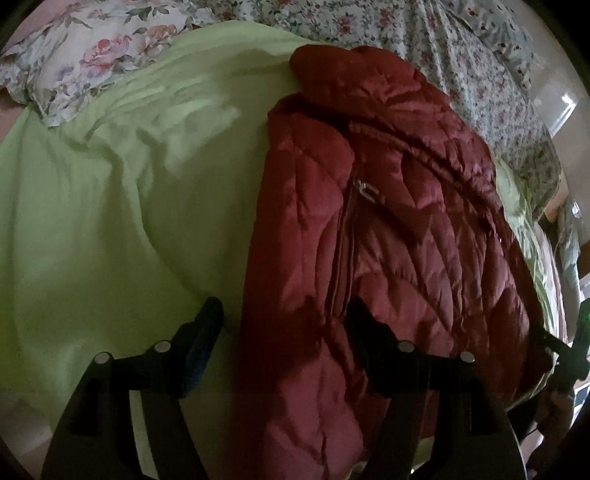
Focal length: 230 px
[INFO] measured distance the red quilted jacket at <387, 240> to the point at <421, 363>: 12.9 centimeters
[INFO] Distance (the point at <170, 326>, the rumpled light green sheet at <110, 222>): 9.5 centimeters
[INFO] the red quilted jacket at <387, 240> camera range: 17.8 centimeters
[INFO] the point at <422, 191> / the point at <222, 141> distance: 22.7 centimeters
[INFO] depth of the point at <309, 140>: 20.1 centimeters
